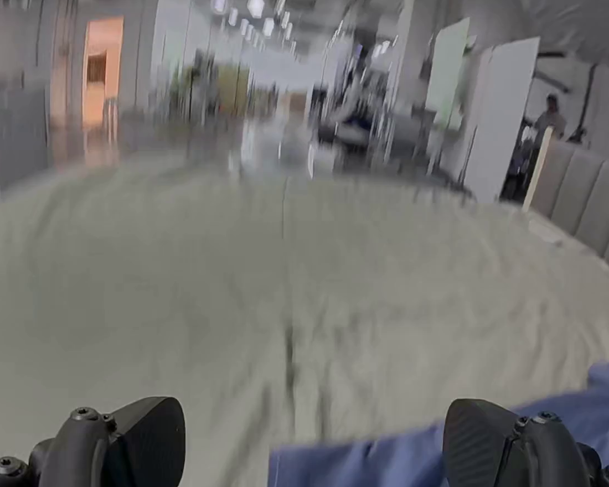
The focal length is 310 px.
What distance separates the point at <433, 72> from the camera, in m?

Roughly 4.028 m.

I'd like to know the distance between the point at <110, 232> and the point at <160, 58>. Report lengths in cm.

Roughly 717.0 cm.

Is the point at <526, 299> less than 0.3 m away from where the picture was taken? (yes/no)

no

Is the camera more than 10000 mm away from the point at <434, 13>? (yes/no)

no

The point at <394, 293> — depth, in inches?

About 19.1 in from the camera.

